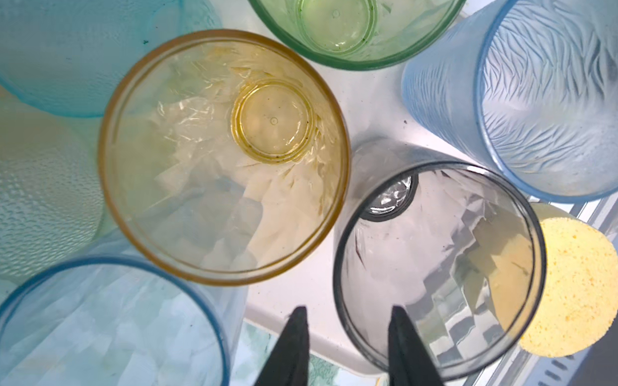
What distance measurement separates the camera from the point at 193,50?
4.22 inches

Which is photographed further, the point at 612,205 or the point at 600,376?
the point at 600,376

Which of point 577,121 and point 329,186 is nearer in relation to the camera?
point 329,186

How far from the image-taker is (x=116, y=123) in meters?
0.114

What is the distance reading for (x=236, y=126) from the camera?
244mm

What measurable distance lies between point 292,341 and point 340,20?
0.681 ft

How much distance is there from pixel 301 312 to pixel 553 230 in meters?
0.230

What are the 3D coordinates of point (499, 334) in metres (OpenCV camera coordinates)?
(0.078, 0.053, 0.138)

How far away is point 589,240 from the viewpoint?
0.235 m

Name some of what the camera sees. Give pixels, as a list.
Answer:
- grey glass [443,268]
- amber glass [223,159]

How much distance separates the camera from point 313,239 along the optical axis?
12.4 cm

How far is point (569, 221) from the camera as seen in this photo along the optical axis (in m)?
0.232

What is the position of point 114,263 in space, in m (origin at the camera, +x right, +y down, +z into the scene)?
(-0.064, 0.021, 0.126)

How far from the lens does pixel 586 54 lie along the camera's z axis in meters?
0.139

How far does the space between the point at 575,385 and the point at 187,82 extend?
15.74 inches

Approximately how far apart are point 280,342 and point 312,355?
23.9cm

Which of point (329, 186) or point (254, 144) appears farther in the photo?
point (254, 144)

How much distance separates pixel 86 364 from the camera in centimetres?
14.5
